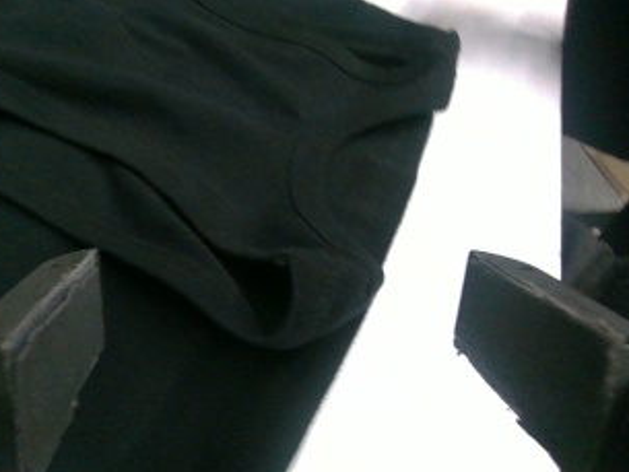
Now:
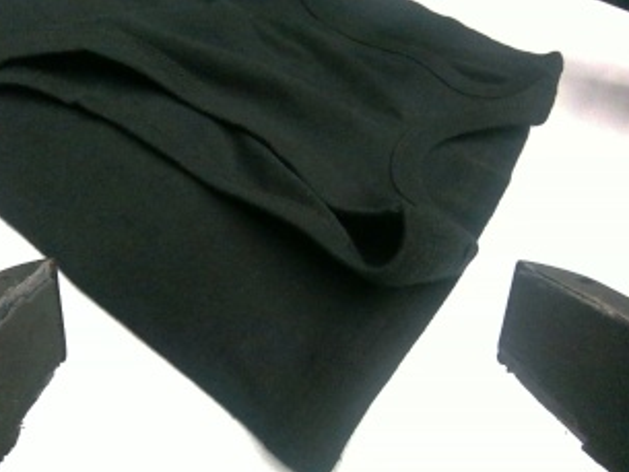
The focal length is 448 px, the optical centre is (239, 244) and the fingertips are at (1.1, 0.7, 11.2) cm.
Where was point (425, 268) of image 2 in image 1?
[322, 323]
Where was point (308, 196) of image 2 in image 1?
[189, 242]
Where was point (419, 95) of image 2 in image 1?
[316, 88]
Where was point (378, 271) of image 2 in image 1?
[268, 340]
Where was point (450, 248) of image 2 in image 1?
[349, 292]
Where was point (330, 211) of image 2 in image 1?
[216, 257]
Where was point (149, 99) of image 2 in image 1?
out of view
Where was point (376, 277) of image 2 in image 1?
[268, 345]
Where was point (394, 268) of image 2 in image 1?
[287, 334]
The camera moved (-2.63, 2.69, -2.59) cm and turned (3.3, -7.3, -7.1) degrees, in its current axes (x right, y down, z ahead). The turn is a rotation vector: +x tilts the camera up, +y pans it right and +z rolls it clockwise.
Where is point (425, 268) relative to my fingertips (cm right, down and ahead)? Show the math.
In image 1: (322, 323)
Lens distortion: small
With the camera's turn undone = (322, 323) rotated by (-3.3, 7.3, 7.1) degrees = (371, 367)
Shift in y = 367 - 268 = 99 px
Pixels from centre = 367 - 244 = 123 px
Depth = (focal length * move down - pixels from centre * move ahead) / shift = (448 * 2.69 - 123 * (-2.59)) / 99 = (1205.12 - (-318.57)) / 99 = 1523.69 / 99 = 15.4 cm
Right of the camera = (x - centre x) * depth / focal length = (425 - 239) * 15.4 / 448 = 6.4 cm
Down from the camera = (y - centre y) * depth / focal length = (268 - 244) * 15.4 / 448 = 0.8 cm
From the fingertips = (right, down, depth) - fingertips = (6.4, 0.8, 15.4) - (1.1, 0.7, 11.2) = (5.3, 0.1, 4.2) cm
Is that point where the fingertips would close? no
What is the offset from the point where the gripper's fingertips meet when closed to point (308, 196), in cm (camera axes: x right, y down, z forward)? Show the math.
In image 1: (189, 242)
Lens distortion: small
With the camera's turn undone = (189, 242) rotated by (-3.3, 7.3, 7.1) degrees = (245, 265)
Shift in y = 265 - 196 = 69 px
Pixels from centre = 265 - 244 = 21 px
Depth = (focal length * move down - pixels from centre * move ahead) / shift = (448 * 2.69 - 21 * (-2.59)) / 69 = (1205.12 - (-54.39)) / 69 = 1259.51 / 69 = 18.3 cm
Right of the camera = (x - centre x) * depth / focal length = (308 - 239) * 18.3 / 448 = 2.8 cm
Down from the camera = (y - centre y) * depth / focal length = (196 - 244) * 18.3 / 448 = -2.0 cm
From the fingertips = (right, down, depth) - fingertips = (2.8, -2.0, 18.3) - (1.1, 0.7, 11.2) = (1.7, -2.7, 7.1) cm
Is that point where the fingertips would close? no
